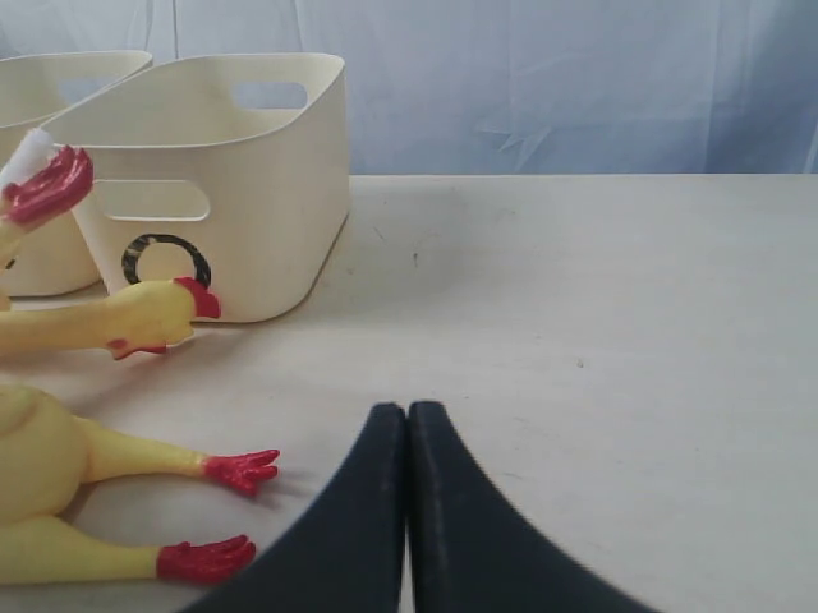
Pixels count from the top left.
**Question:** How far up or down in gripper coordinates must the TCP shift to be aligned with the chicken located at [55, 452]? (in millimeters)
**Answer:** Down: 114 millimeters.

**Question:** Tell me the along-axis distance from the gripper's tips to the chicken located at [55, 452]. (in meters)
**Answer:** 0.160 meters.

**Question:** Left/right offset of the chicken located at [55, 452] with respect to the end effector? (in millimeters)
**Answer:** Left: 168 millimeters.

